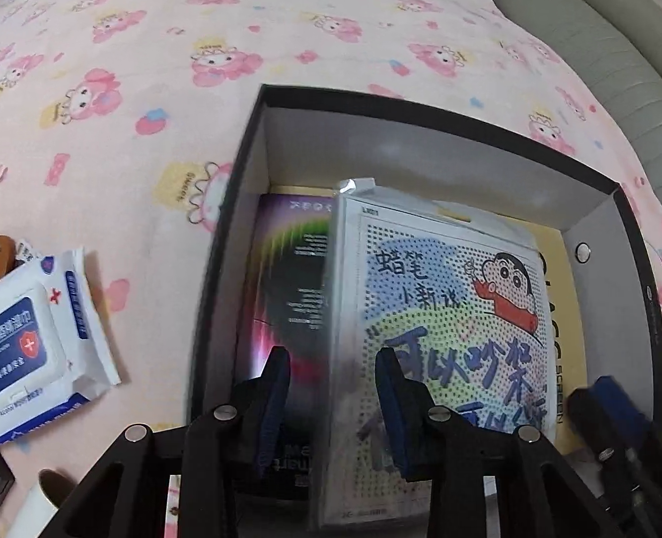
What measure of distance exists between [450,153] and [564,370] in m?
0.191

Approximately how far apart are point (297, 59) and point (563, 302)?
1.198 feet

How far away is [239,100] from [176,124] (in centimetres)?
6.5

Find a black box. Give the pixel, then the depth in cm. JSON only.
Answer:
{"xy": [422, 118], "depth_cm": 16.0}

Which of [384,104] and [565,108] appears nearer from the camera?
[384,104]

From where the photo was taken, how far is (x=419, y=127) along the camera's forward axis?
164mm

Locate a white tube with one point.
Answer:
(35, 516)

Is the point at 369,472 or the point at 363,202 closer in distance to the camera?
the point at 369,472

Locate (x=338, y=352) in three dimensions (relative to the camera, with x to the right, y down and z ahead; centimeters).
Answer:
(0.3, 3.8, 13.8)

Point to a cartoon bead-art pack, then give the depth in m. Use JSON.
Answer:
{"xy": [447, 352], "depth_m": 0.149}

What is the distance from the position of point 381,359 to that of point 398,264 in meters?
0.064

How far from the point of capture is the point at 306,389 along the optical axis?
14.8 cm

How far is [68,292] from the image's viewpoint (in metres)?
0.131

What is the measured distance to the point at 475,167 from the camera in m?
0.188

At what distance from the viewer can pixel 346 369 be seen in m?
0.136

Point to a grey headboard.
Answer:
[655,104]

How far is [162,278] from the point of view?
173 millimetres

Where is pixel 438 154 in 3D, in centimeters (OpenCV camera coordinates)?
(7.0, -7.5, 18.1)

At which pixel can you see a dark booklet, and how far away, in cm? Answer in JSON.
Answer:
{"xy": [288, 302], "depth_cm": 16.6}

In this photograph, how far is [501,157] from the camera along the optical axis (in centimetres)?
17.5

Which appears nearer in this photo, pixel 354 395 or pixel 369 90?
pixel 354 395

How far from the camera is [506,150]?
0.558 ft
